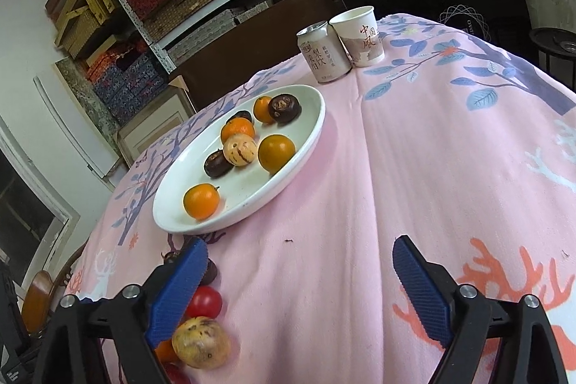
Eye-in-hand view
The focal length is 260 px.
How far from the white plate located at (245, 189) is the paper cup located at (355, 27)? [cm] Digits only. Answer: 26.8
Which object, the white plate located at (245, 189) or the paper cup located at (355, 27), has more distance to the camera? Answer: paper cup
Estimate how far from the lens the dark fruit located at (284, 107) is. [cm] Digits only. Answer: 32.2
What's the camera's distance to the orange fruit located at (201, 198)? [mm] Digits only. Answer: 249
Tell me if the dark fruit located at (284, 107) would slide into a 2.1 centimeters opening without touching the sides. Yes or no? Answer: no
